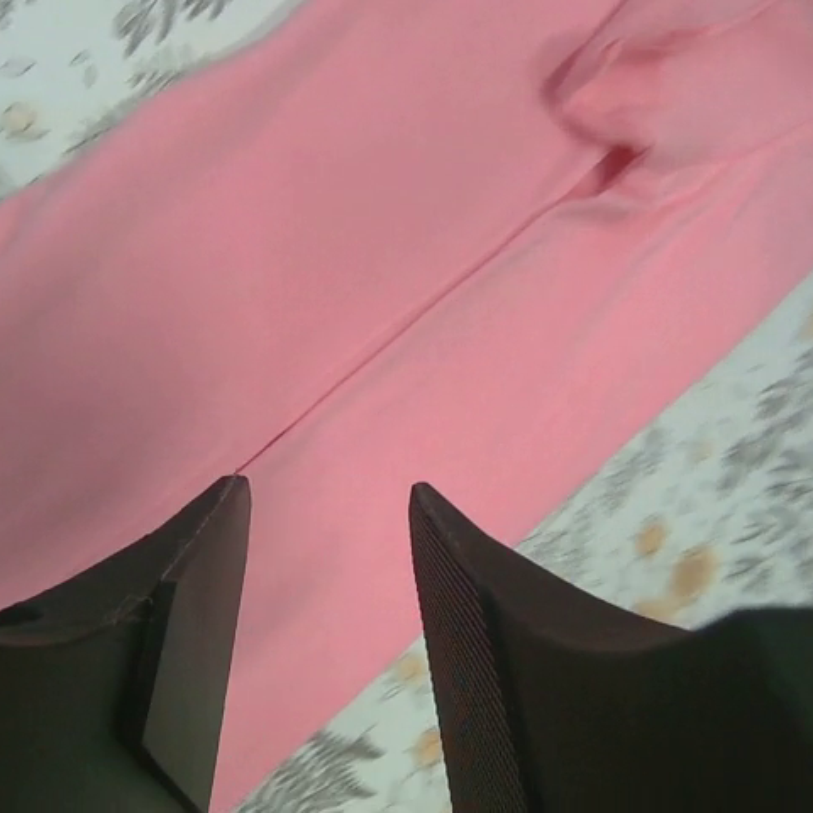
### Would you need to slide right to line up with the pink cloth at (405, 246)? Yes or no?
yes

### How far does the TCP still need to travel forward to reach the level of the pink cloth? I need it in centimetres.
12.0cm

